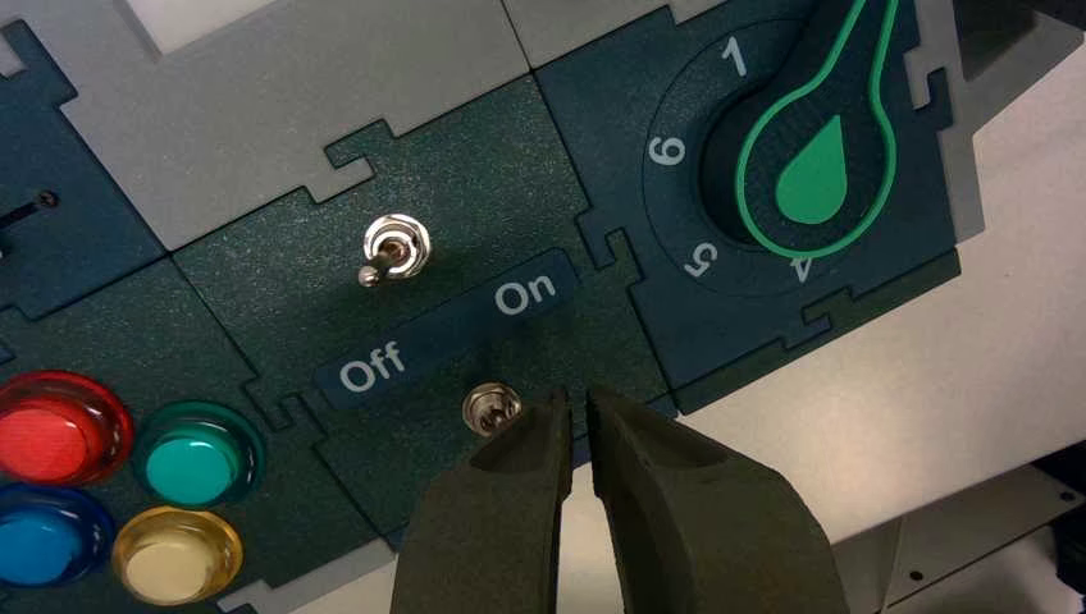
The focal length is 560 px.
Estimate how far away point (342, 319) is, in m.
0.144
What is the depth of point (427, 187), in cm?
13.7
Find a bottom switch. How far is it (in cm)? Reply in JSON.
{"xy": [491, 409], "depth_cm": 15.6}
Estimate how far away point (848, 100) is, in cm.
12.7
